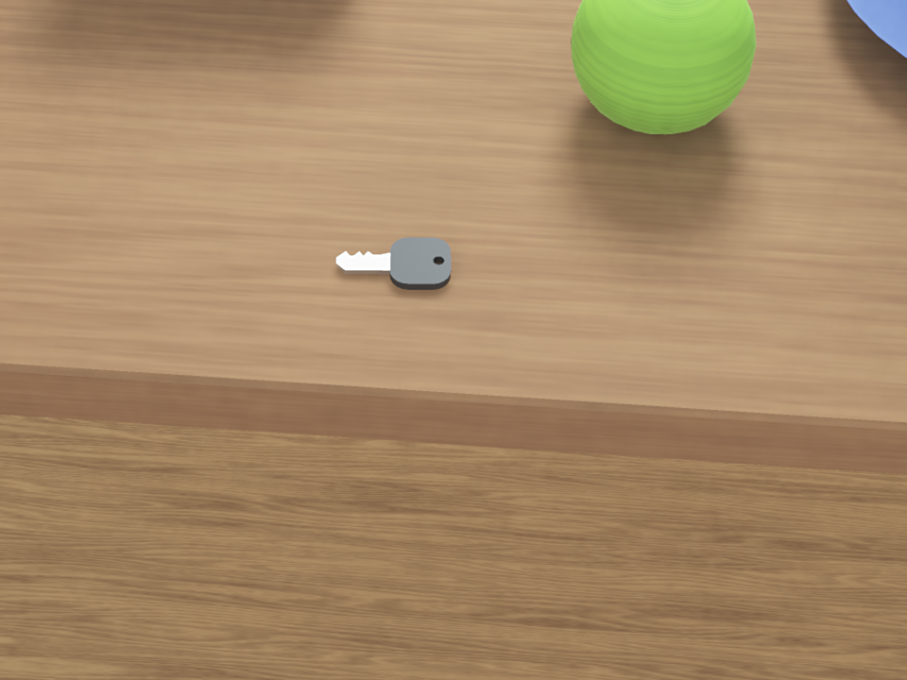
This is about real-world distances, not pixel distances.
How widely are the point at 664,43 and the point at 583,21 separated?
0.04m

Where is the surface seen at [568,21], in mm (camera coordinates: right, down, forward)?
(47, -131, 587)

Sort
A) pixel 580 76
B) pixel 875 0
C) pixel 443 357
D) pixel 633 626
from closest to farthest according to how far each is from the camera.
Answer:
pixel 443 357 → pixel 580 76 → pixel 875 0 → pixel 633 626

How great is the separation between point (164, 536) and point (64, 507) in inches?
4.07

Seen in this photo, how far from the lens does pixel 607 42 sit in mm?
509

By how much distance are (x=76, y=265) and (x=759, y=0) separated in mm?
301

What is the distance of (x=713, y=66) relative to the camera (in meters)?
0.51

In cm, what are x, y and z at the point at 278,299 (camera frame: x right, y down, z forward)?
(-6.1, -1.4, 49.5)

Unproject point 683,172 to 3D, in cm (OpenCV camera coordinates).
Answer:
(8.6, -6.3, 53.6)

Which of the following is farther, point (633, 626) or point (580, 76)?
point (633, 626)

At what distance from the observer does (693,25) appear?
0.50 m

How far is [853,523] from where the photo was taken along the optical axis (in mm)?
1369

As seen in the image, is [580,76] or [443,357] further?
[580,76]

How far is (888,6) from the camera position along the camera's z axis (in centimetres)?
58.1

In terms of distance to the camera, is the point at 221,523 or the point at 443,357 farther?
the point at 221,523

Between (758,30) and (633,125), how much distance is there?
0.316ft

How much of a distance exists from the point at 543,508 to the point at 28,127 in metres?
0.90

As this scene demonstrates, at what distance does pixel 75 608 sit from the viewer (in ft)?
4.25

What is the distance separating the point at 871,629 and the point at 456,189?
0.92m

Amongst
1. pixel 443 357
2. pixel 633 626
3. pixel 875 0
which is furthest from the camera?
pixel 633 626

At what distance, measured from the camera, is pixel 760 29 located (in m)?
0.59

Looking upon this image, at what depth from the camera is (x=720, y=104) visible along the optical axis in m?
0.52

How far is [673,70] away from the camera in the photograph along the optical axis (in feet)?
1.65
